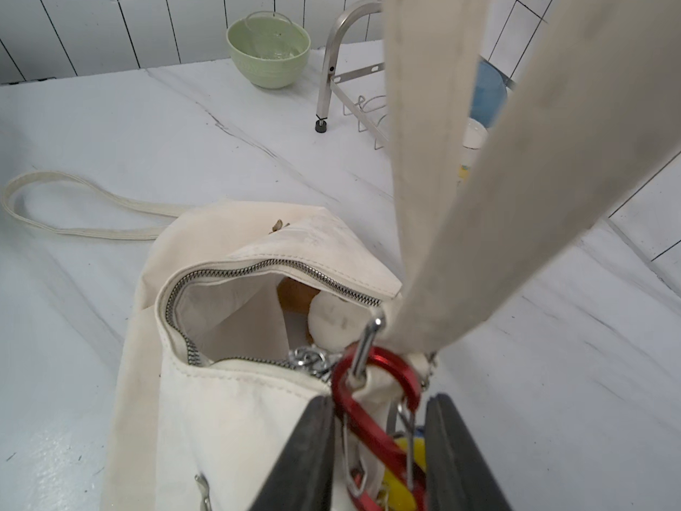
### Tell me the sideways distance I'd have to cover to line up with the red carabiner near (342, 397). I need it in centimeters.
Left 1.1 cm.

